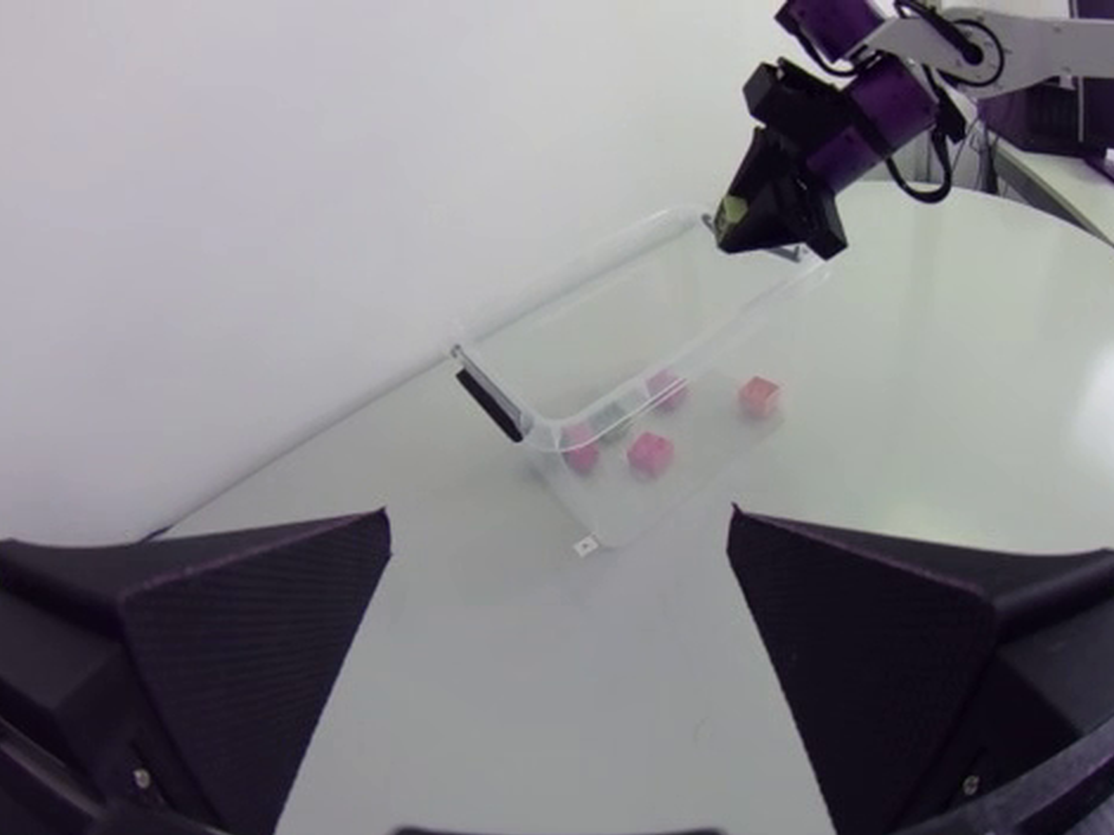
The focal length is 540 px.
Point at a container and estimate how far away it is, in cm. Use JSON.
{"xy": [651, 389], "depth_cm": 33.2}
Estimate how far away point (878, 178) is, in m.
1.07
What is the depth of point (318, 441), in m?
0.66
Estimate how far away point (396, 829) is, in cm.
28.2
